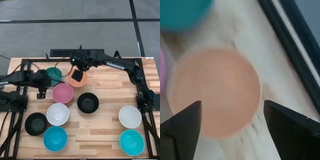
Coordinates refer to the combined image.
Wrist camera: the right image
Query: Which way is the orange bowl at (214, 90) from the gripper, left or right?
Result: Left
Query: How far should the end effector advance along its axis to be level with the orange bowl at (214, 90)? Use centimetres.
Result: 18.4 centimetres
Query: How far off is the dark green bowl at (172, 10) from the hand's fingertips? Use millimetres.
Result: 281 millimetres
